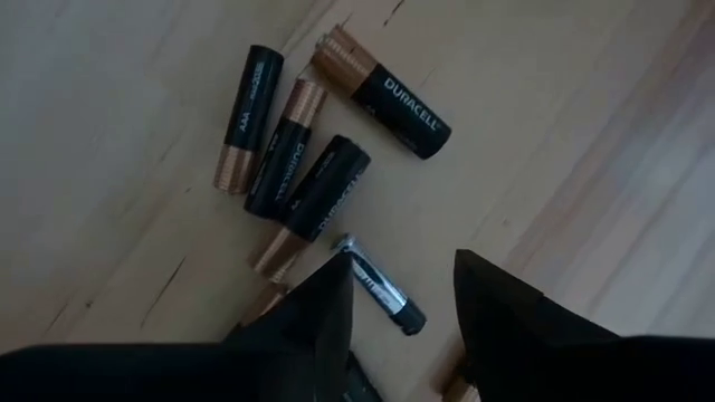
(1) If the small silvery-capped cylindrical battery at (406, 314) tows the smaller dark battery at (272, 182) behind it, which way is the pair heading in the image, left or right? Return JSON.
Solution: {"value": "right"}
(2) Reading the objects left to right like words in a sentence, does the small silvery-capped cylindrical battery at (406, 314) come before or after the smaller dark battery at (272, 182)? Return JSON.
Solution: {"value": "after"}
